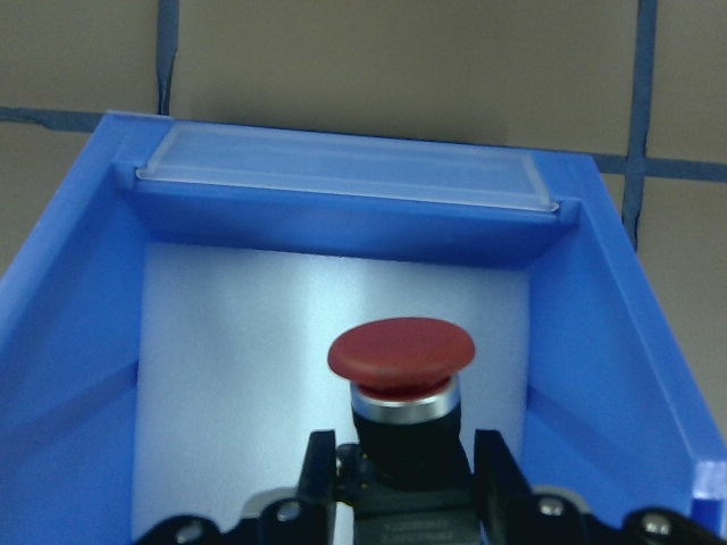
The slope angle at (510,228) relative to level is 62°.
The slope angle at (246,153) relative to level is 42°.
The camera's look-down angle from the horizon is 86°.
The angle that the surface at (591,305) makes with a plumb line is 3°.
